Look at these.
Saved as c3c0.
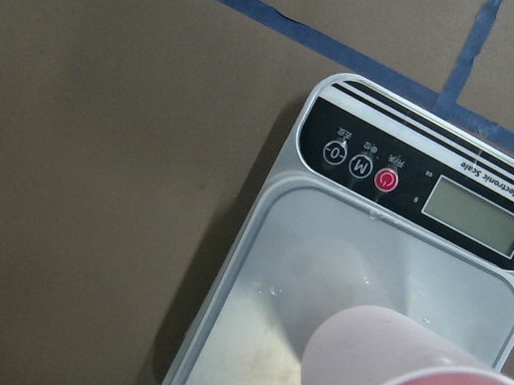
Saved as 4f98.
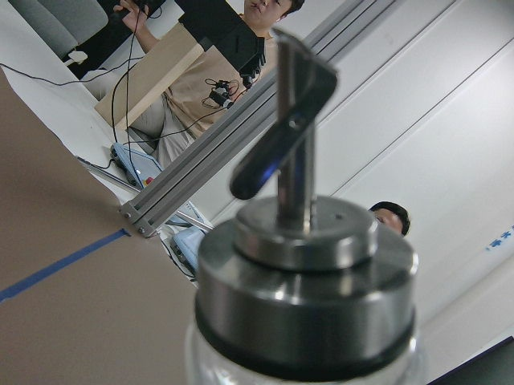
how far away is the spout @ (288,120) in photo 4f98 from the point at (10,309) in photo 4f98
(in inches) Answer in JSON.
{"answer_in": 12}

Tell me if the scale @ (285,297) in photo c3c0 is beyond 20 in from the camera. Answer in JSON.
{"answer": false}

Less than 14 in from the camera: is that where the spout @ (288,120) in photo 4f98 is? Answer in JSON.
{"answer": true}

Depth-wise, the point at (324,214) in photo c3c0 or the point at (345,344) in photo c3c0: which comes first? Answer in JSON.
{"answer": "point at (345,344) in photo c3c0"}

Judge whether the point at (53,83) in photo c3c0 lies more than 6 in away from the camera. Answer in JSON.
{"answer": true}

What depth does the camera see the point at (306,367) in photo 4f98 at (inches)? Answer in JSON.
{"answer_in": 6}

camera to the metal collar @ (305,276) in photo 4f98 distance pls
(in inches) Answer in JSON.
{"answer_in": 6}

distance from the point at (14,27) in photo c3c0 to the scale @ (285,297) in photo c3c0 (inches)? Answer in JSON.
{"answer_in": 7}

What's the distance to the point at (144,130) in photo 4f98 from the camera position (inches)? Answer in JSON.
{"answer_in": 61}

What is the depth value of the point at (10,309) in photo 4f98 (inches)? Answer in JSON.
{"answer_in": 13}

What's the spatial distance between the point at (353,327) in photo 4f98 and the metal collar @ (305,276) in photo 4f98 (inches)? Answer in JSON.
{"answer_in": 1}

